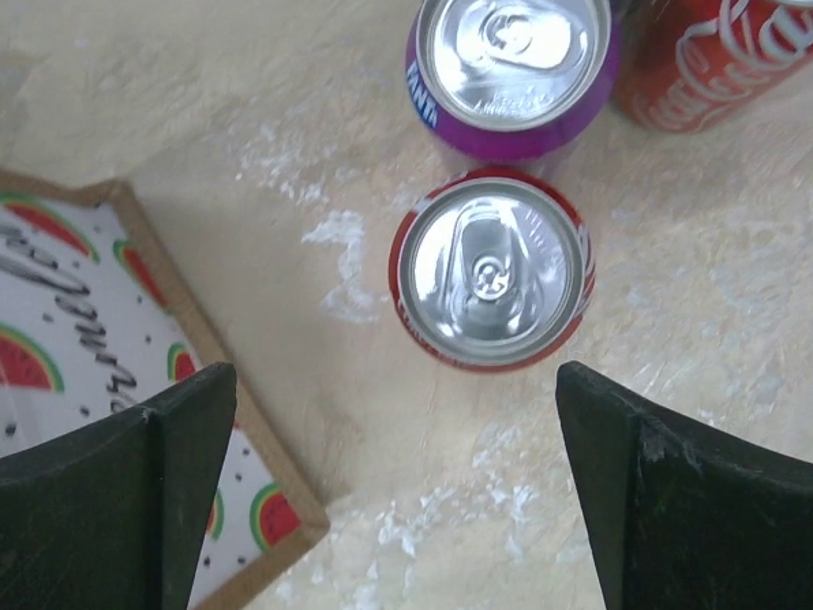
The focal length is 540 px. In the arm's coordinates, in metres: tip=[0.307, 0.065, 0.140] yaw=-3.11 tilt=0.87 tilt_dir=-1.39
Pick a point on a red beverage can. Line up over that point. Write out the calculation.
Red beverage can: at (714, 44)
Spot straight below the gripper: (444, 339)
Offset right in the picture: about 0.093 m
Offset up in the picture: about 0.098 m
Picture right, in the arm's axes = (cos(yaw), sin(yaw)) = (cos(-3.11), sin(-3.11)) = (-1.000, -0.032)
Picture up, in the arm's axes = (-sin(yaw), cos(yaw)) = (0.032, -1.000)
Move = offset right * picture right + offset up * picture up = 0.093 * (-1.000, -0.032) + 0.098 * (0.032, -1.000) = (-0.090, -0.101) m
Target = tip + move = (0.307, 0.065) + (-0.090, -0.101) = (0.217, -0.036) m
Distance to move = sqrt((-0.090)^2 + (-0.101)^2) = 0.135 m
Lined up to begin with (within 0.02 m)? 0.135 >= 0.02, so no
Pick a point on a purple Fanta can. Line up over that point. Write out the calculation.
Purple Fanta can: at (510, 60)
Spot straight below the gripper: (444, 339)
Offset right in the picture: about 0.032 m
Offset up in the picture: about 0.088 m
Picture right, in the arm's axes = (cos(yaw), sin(yaw)) = (cos(-3.11), sin(-3.11)) = (-1.000, -0.032)
Picture up, in the arm's axes = (-sin(yaw), cos(yaw)) = (0.032, -1.000)
Move = offset right * picture right + offset up * picture up = 0.032 * (-1.000, -0.032) + 0.088 * (0.032, -1.000) = (-0.029, -0.089) m
Target = tip + move = (0.307, 0.065) + (-0.029, -0.089) = (0.278, -0.024) m
Distance to move = sqrt((-0.029)^2 + (-0.089)^2) = 0.094 m
Lined up to begin with (within 0.02 m)? 0.094 >= 0.02, so no
